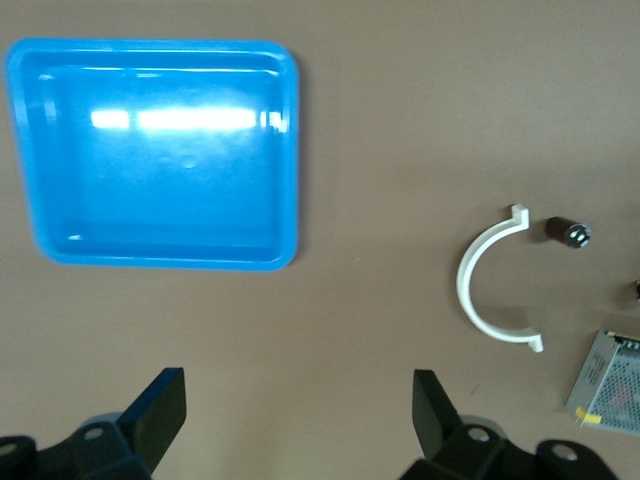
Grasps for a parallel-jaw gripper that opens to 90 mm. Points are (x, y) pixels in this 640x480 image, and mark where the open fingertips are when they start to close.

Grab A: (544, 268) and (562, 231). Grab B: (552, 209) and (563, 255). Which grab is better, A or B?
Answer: B

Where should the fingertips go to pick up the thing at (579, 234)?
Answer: [[553, 249], [575, 210]]

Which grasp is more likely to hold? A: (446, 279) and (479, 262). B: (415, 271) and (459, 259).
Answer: A

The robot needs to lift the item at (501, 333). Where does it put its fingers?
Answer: [[448, 294], [474, 288]]

